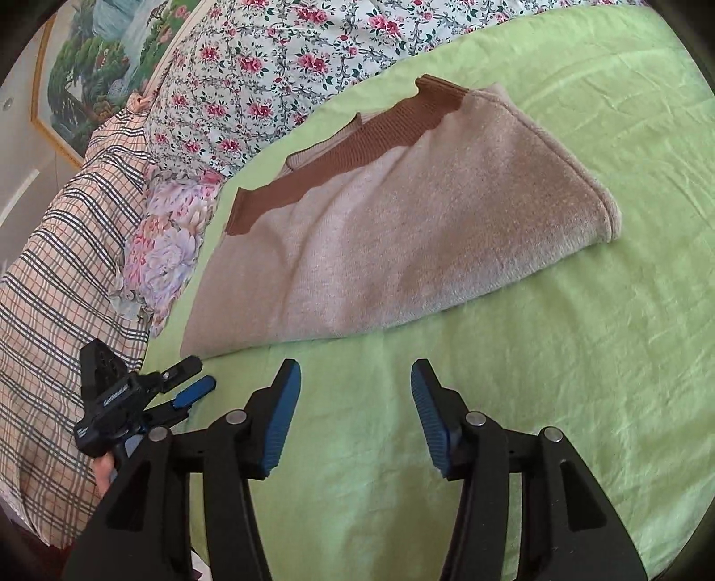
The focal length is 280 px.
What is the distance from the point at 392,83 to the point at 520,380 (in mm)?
413

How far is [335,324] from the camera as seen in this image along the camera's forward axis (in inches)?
7.80

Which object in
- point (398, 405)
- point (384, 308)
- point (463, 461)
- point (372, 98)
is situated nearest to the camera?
point (463, 461)

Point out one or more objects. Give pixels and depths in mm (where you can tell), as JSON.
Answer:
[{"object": "plaid cloth", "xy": [58, 268]}, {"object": "pink flowered pillow", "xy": [161, 250], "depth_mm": 543}, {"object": "floral quilt", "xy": [277, 67], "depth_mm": 347}]

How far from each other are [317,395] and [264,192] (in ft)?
1.038

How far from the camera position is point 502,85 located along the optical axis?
19.9 cm

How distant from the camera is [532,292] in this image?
4.68 inches

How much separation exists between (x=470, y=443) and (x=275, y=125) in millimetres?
585

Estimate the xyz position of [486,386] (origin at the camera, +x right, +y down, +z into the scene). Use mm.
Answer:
(63, 41, 117)

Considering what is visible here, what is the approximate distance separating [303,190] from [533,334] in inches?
11.62

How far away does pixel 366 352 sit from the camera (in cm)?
18.2

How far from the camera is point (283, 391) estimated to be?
9.4cm

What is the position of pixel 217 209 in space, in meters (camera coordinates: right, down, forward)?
(-0.325, -0.214, 0.576)

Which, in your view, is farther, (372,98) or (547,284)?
(372,98)

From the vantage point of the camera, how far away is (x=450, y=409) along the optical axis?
0.270ft

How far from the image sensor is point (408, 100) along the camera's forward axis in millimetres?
265

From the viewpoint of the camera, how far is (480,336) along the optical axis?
134mm

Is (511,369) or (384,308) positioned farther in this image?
(384,308)
